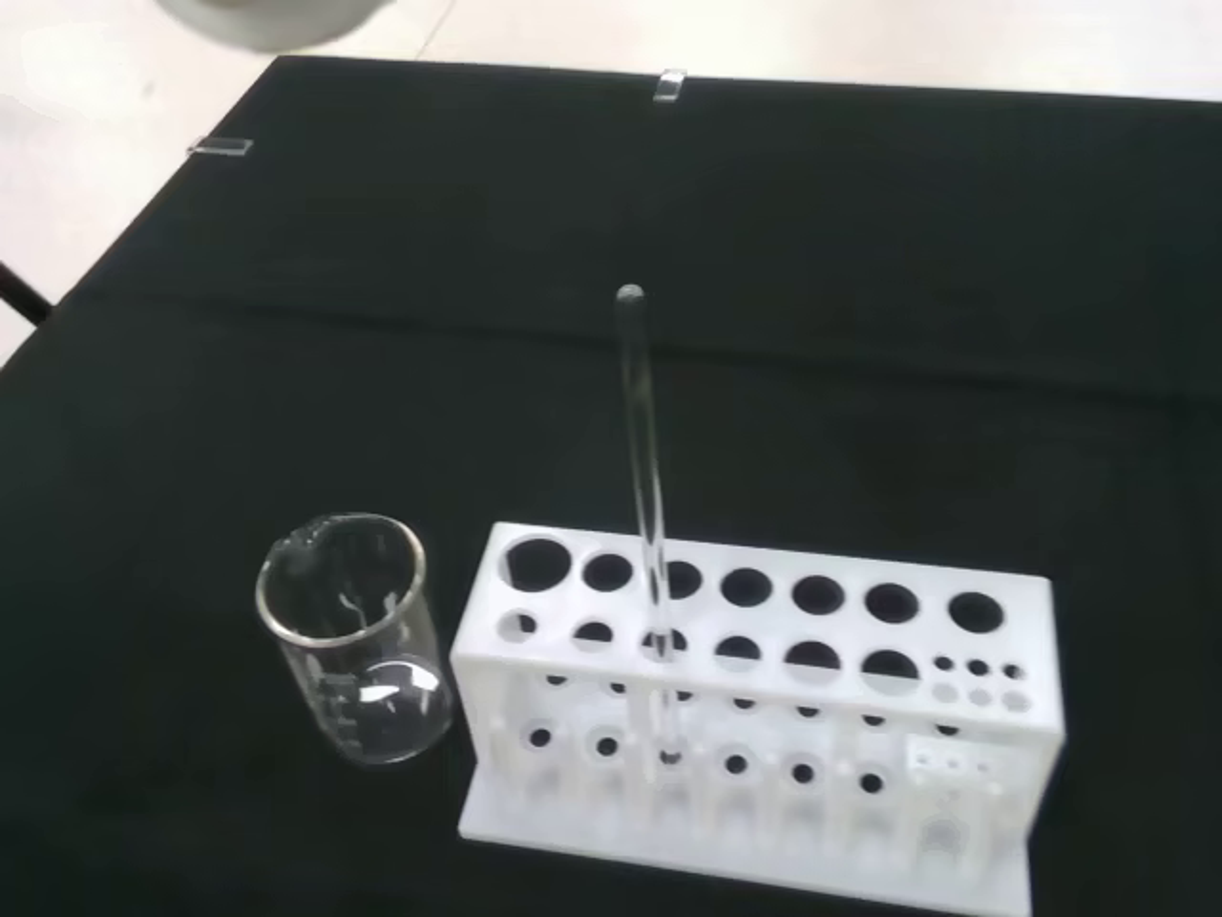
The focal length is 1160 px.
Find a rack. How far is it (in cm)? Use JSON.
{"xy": [755, 717], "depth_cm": 52.0}
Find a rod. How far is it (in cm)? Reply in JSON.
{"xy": [648, 497], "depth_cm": 40.1}
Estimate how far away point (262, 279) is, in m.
0.789
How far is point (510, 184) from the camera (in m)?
0.857
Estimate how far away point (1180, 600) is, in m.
0.562
